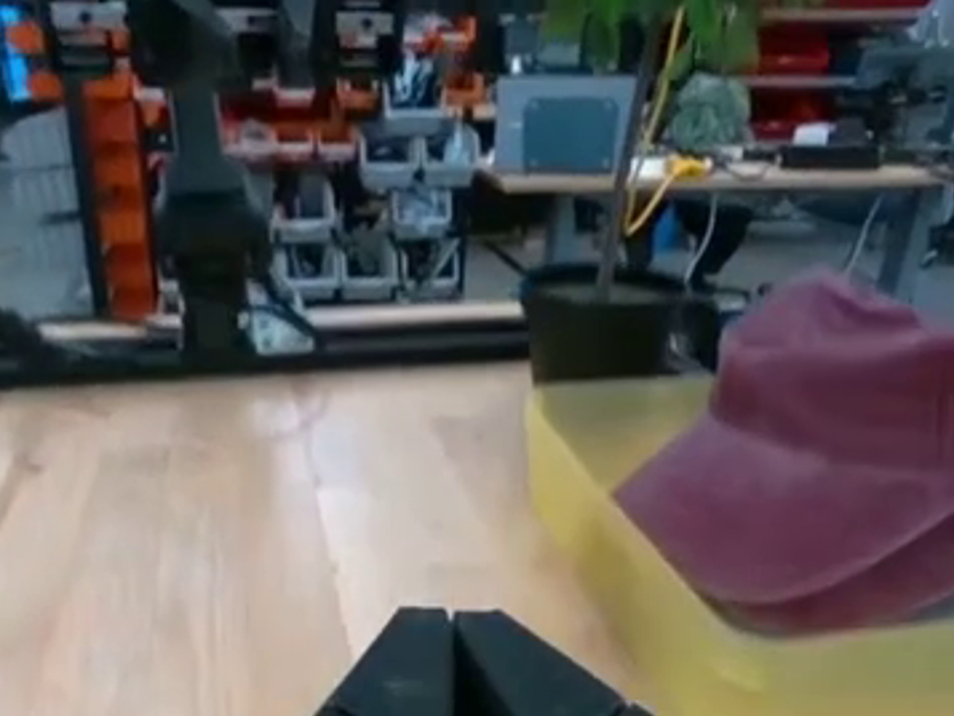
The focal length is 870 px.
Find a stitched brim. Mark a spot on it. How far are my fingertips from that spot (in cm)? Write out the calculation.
Where the fingertips would meet: pixel (448, 630), depth ≈ 10.9 cm
Stitched brim: pixel (770, 519), depth ≈ 36.4 cm
Forward = object depth - fingertip depth = 36.4 - 10.9 = 25.5 cm
Right of the fingertips ≈ 16.1 cm
Down from the fingertips ≈ -0.3 cm
Total distance = √(forward² + right² + down²) = √(25.5² + 16.1² + (-0.3)²) = 30.2 cm
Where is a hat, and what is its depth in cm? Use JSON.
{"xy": [907, 452], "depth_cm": 34.6}
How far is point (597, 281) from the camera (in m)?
0.648
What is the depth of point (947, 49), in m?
2.916
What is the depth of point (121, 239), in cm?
261.1
